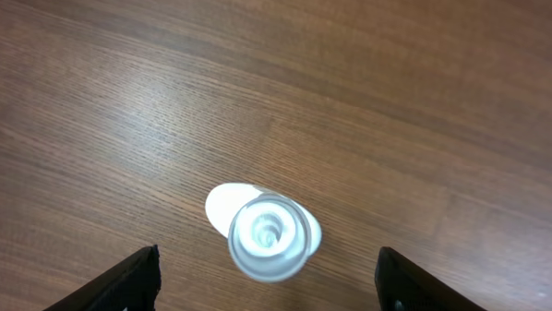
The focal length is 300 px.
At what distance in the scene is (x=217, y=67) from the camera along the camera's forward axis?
0.256m

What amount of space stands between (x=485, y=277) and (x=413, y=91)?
168 millimetres

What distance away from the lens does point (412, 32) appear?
0.272m

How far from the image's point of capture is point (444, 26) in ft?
0.901

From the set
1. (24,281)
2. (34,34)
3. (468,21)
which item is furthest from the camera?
(468,21)

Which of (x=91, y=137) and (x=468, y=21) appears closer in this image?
(x=91, y=137)

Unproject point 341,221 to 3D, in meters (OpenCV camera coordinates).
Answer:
(0.054, 0.054, 0.249)

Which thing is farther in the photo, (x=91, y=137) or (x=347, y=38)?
(x=347, y=38)

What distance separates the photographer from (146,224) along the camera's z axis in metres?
0.237

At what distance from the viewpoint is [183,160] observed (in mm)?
245

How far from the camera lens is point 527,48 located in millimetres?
278

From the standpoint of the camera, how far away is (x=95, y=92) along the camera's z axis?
0.245 m

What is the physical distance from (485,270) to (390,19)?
0.232 metres

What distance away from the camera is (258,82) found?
25.7 centimetres

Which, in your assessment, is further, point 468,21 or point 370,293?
point 468,21

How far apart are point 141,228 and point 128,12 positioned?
184 millimetres

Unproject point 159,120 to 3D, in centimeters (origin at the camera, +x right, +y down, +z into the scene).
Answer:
(-9.7, -2.9, 24.7)

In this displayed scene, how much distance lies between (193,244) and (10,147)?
0.168 metres

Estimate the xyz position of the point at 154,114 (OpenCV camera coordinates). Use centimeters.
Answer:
(-10.1, -3.4, 24.7)

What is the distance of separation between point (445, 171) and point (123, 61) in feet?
0.956

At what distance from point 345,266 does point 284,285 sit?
0.171 ft

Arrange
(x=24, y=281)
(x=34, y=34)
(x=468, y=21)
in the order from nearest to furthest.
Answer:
(x=24, y=281)
(x=34, y=34)
(x=468, y=21)

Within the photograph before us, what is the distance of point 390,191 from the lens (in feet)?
0.835
